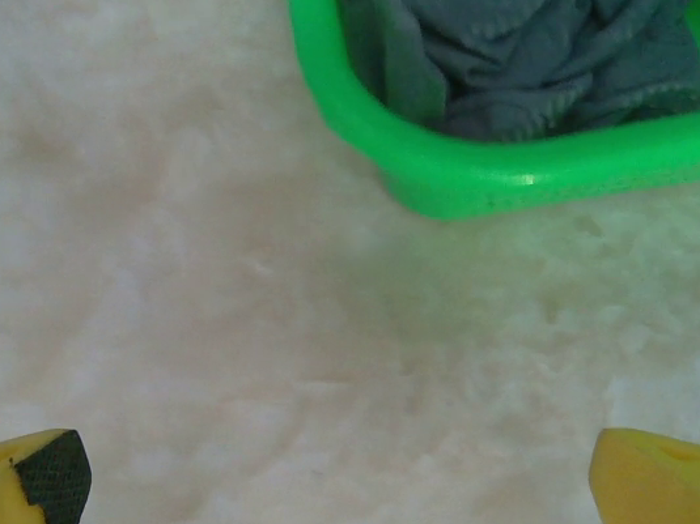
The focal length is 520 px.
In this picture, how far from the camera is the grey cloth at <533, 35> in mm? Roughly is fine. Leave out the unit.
255
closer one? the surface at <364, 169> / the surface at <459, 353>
surface at <459, 353>
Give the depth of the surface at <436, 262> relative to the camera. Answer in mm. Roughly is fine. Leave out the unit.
243
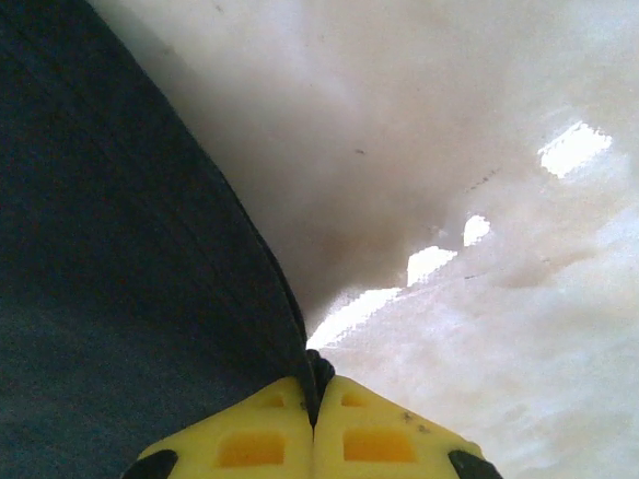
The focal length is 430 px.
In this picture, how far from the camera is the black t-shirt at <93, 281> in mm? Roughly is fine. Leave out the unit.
114
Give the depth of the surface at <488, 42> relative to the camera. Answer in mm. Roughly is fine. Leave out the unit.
84
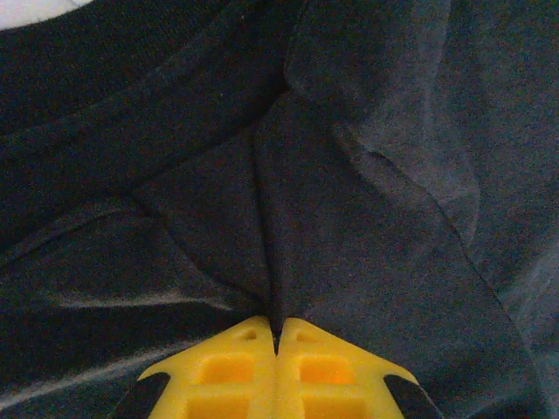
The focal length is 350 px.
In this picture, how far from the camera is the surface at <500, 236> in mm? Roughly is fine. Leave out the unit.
138
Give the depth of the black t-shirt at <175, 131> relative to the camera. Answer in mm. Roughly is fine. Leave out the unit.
98
